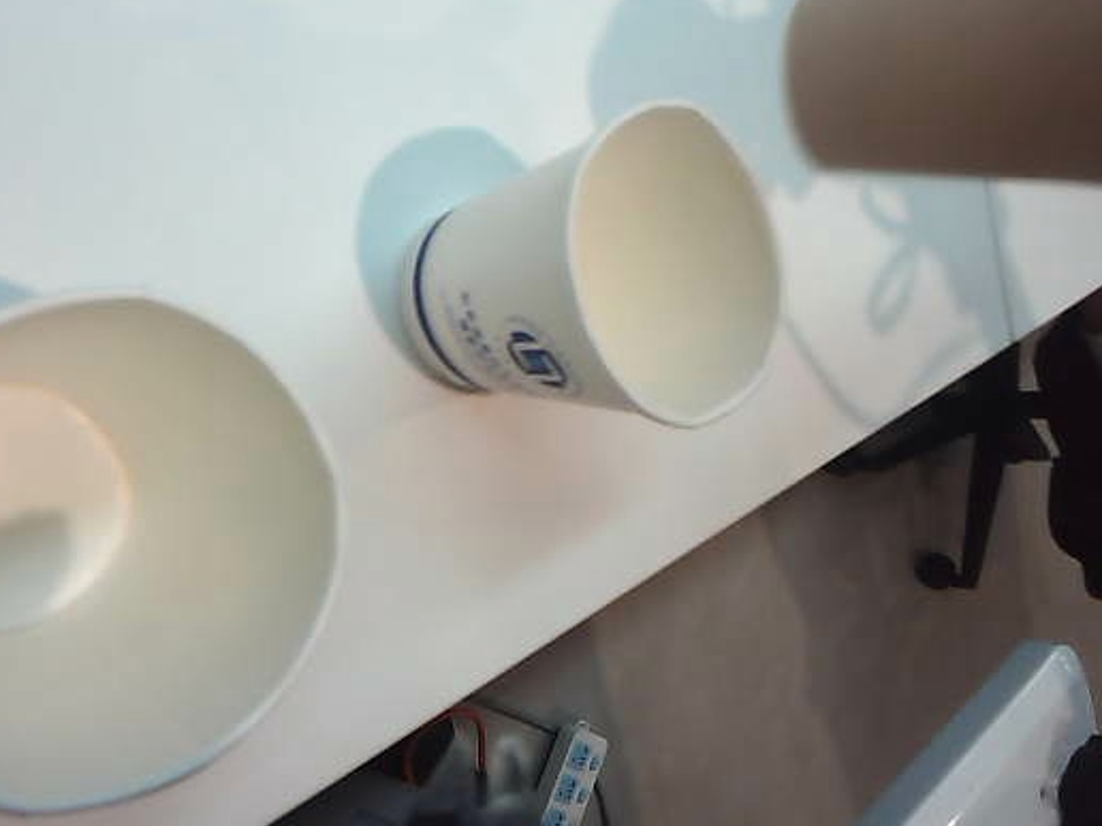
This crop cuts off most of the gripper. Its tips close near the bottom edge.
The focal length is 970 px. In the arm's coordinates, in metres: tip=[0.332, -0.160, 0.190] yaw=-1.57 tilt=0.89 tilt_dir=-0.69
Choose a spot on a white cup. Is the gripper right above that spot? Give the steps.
White cup: pixel (609, 280)
Going straight down, the gripper lands at: (162, 665)
Error right in the image ~ 0.116 m
Error up in the image ~ 0.095 m
Image right, in the arm's axes = (cos(yaw), sin(yaw)) = (cos(-1.57), sin(-1.57)) = (0.001, -1.000)
Image up, in the arm's axes = (-sin(yaw), cos(yaw)) = (1.000, 0.001)
Move = error right * image right + error up * image up = 0.116 * (0.001, -1.000) + 0.095 * (1.000, 0.001) = (0.095, -0.116) m
New position = tip + move = (0.332, -0.160) + (0.095, -0.116) = (0.427, -0.276) m
Distance to move = sqrt(0.095**2 + (-0.116)**2) = 0.150 m
Lined up (within 0.02 m)? 0.150 >= 0.02, so no
